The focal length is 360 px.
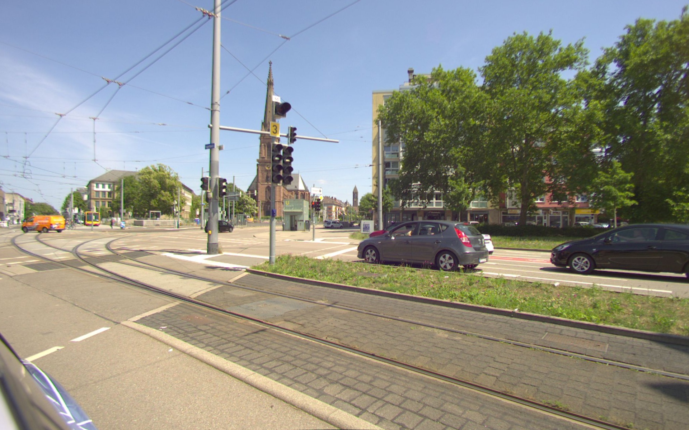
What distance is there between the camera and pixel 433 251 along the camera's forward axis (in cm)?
1034

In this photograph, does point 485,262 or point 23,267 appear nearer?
point 485,262

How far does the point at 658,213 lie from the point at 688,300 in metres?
31.1

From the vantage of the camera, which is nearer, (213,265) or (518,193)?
(213,265)

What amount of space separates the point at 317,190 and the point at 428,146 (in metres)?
18.0

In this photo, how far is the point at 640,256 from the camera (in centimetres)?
940

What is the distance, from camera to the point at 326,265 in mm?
9976

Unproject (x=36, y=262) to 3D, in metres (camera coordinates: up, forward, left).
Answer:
(-1.73, 13.23, 11.18)

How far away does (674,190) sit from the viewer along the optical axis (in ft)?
92.4

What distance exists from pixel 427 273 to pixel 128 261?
36.3 ft

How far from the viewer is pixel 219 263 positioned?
12243 millimetres

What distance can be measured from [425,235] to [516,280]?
3077 mm

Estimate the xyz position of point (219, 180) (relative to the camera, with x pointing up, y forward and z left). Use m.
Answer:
(1.35, 14.78, 4.92)

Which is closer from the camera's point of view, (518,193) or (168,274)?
(168,274)

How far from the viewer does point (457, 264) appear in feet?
32.1

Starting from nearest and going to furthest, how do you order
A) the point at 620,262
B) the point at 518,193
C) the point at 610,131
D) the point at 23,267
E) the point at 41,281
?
the point at 41,281 → the point at 620,262 → the point at 23,267 → the point at 610,131 → the point at 518,193

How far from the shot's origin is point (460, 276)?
857cm

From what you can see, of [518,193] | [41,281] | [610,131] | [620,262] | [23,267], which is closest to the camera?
[41,281]

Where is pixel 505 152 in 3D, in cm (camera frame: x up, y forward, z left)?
(540, 3226, -1495)

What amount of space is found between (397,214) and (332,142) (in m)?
39.8

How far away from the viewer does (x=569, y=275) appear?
383 inches

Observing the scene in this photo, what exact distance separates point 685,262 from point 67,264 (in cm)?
1828

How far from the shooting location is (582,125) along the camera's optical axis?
27858 millimetres
